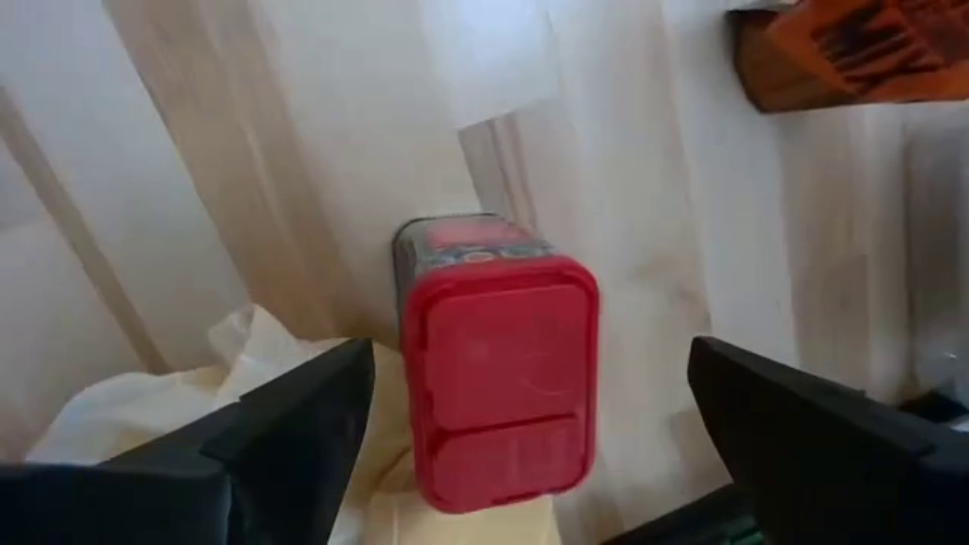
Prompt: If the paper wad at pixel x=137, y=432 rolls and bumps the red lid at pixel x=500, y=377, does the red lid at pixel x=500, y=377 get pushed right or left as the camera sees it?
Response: Right.

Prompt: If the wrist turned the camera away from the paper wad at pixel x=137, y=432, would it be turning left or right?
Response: Right.

